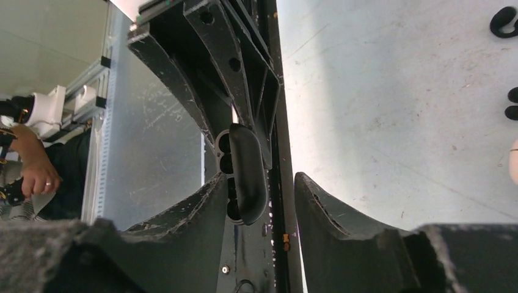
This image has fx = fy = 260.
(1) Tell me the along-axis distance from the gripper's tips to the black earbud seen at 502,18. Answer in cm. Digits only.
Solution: 14.4
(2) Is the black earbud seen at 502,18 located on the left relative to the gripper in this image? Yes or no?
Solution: no
